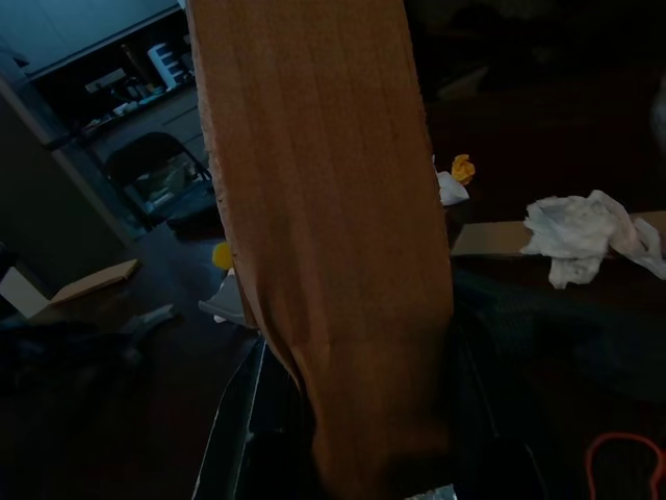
In terms of distance to the camera, between point (457, 216) and the cardboard strip seen at (322, 239) the larger belongs to point (457, 216).
In terms of distance to the camera, between point (534, 235) and point (368, 444) the larger belongs to point (534, 235).
In terms of distance to the camera, between point (100, 274) and point (244, 281) the larger belongs to point (100, 274).
